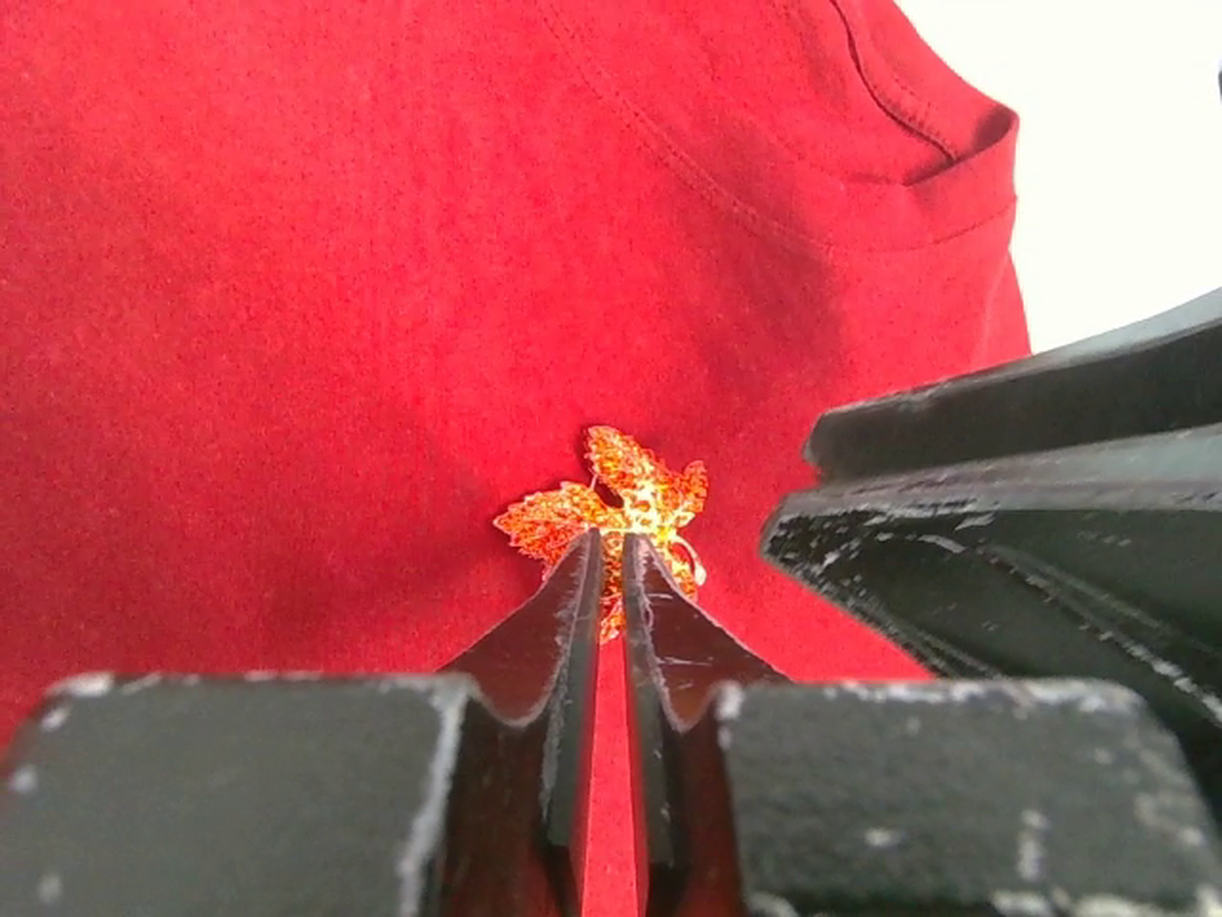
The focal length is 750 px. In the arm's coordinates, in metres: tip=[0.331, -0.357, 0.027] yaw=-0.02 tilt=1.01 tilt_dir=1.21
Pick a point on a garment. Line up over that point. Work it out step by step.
Garment: at (340, 258)
Spot straight below the gripper: (576, 548)
Gap right in the picture ~ -0.050 m
Gap up in the picture ~ 0.057 m
Picture right, in the arm's axes = (cos(yaw), sin(yaw)) = (cos(-0.02), sin(-0.02)) = (1.000, -0.020)
Picture up, in the arm's axes = (-sin(yaw), cos(yaw)) = (0.020, 1.000)
Move = gap right * picture right + gap up * picture up = -0.050 * (1.000, -0.020) + 0.057 * (0.020, 1.000) = (-0.049, 0.058) m
Target = tip + move = (0.331, -0.357) + (-0.049, 0.058) = (0.282, -0.299) m
Distance to move = sqrt((-0.049)**2 + 0.058**2) = 0.076 m
Lined up before moving (within 0.02 m)? 0.076 >= 0.02, so no
